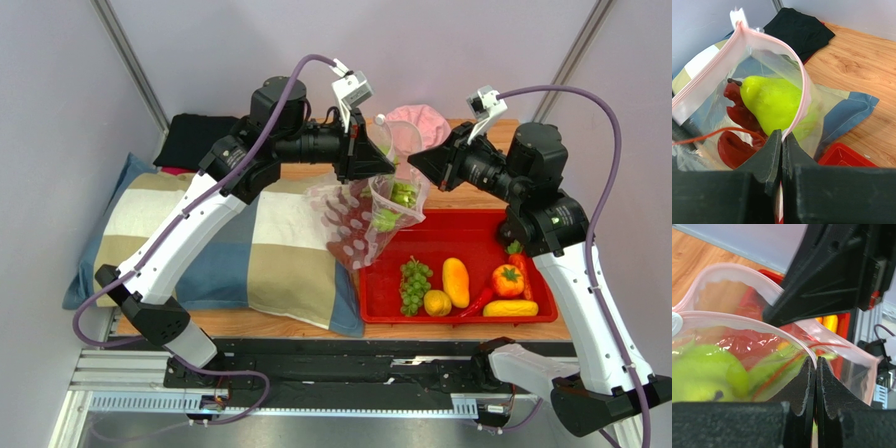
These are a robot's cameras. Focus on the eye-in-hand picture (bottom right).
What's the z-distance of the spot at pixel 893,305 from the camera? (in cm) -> 79.2 centimeters
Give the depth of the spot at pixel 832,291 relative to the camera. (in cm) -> 17.5 centimeters
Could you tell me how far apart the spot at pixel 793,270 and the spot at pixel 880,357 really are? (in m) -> 0.423 meters
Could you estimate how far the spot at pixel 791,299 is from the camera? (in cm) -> 16.9 centimeters
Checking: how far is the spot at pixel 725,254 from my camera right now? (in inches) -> 29.1 inches
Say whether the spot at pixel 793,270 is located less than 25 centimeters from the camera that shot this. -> Yes
